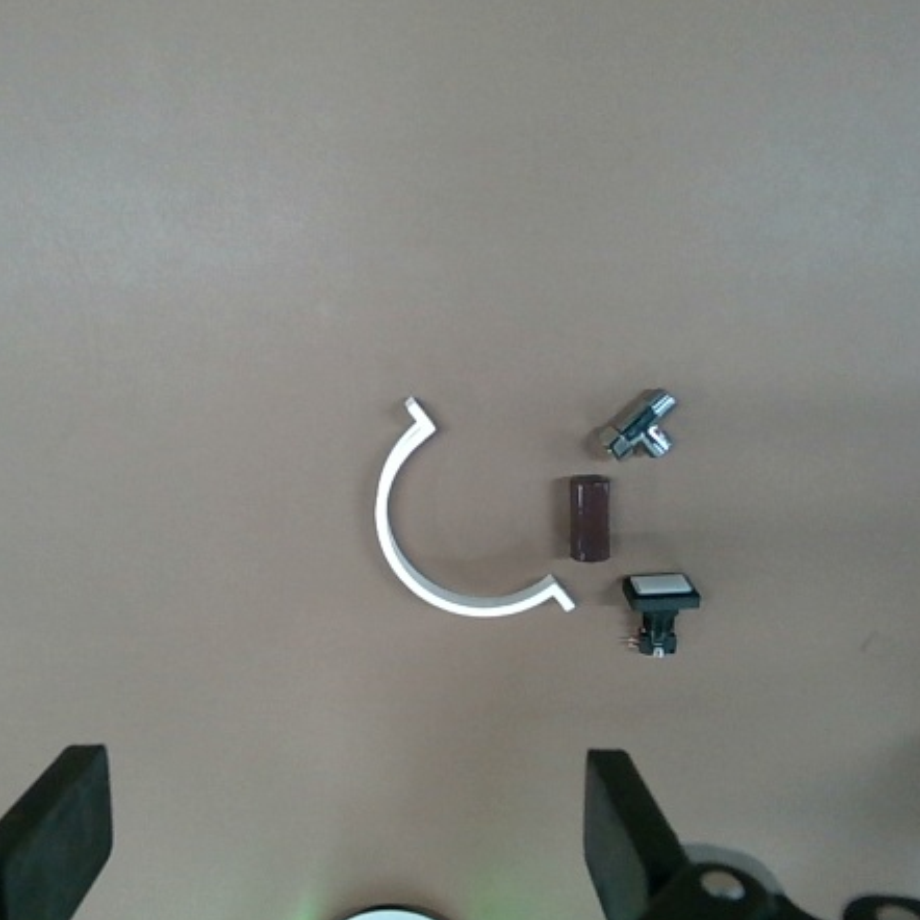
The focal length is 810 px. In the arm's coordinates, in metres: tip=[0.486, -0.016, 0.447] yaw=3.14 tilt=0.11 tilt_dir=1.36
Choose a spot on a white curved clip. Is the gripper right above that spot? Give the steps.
White curved clip: at (421, 429)
Spot straight below the gripper: (396, 460)
Offset right in the image ≈ 0.019 m
Offset up in the image ≈ 0.022 m
Image right, in the arm's axes = (cos(yaw), sin(yaw)) = (cos(3.14), sin(3.14)) = (-1.000, 0.002)
Image up, in the arm's axes = (-sin(yaw), cos(yaw)) = (-0.002, -1.000)
Move = offset right × image right + offset up × image up = 0.019 × (-1.000, 0.002) + 0.022 × (-0.002, -1.000) = (-0.019, -0.022) m
Target = tip + move = (0.486, -0.016) + (-0.019, -0.022) = (0.467, -0.038) m
Length of the move = √((-0.019)² + (-0.022)²) = 0.029 m
Lined up (within 0.02 m)? 0.029 ≥ 0.02, so no
